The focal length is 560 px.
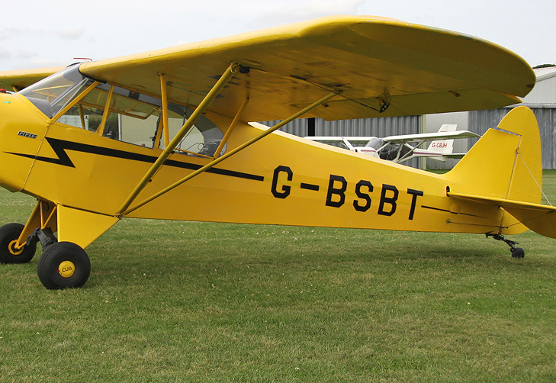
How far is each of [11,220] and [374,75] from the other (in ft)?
28.3

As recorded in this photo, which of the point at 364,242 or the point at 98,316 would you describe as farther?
the point at 364,242

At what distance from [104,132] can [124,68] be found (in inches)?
34.8

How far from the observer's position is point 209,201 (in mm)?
6891

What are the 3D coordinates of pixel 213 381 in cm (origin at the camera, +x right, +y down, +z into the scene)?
(-40, 119, 355)

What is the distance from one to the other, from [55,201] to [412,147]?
3132 centimetres

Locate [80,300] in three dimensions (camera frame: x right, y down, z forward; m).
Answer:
(-1.89, 1.04, 5.32)

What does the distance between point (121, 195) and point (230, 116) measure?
5.81 ft

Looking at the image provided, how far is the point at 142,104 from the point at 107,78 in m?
0.53

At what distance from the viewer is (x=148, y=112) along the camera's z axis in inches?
256

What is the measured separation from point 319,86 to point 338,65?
82 cm

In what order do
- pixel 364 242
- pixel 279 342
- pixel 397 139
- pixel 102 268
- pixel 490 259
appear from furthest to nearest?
pixel 397 139 > pixel 364 242 > pixel 490 259 > pixel 102 268 > pixel 279 342

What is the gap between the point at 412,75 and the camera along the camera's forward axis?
5132 mm

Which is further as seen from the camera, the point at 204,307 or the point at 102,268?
the point at 102,268

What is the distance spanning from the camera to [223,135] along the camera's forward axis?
276 inches

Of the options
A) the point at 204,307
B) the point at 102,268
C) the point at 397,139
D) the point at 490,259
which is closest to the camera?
the point at 204,307

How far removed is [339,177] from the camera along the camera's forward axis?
24.7 feet

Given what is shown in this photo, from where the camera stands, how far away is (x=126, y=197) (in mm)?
6332

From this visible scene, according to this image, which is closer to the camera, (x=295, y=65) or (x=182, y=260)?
(x=295, y=65)

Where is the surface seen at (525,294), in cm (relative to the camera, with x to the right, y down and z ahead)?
(257, 107, 610)

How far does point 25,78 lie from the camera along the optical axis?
857 cm

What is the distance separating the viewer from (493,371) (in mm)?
3936

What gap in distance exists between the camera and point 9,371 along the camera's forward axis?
3568mm
